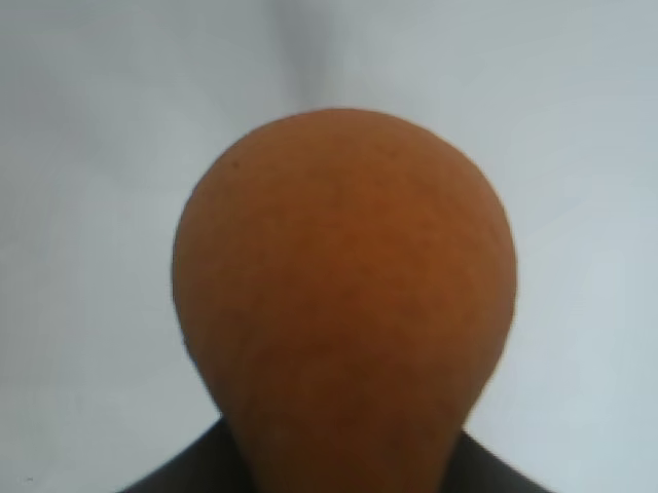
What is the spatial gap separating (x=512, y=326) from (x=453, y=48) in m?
0.11

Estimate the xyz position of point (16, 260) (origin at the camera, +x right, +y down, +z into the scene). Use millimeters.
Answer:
(-134, 11, 226)

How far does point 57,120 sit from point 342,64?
0.11 metres

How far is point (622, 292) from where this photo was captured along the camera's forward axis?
0.21 m

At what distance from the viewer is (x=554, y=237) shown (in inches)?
8.07

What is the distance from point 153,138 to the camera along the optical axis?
204mm

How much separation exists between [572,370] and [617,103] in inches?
4.26

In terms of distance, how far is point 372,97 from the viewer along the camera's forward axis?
0.638 ft

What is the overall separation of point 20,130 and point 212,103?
0.08 metres

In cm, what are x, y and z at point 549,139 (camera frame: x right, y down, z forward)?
(7.9, -3.5, 19.4)

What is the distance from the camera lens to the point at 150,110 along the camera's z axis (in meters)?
0.20

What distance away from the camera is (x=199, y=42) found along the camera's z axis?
0.19 meters

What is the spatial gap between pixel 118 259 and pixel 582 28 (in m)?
0.20

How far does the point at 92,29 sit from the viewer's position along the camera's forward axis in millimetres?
194

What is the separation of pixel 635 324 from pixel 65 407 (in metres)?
0.25

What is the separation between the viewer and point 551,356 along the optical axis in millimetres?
220

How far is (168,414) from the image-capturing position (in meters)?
0.24

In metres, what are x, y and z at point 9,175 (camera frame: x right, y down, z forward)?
(-0.130, -0.024, 0.214)
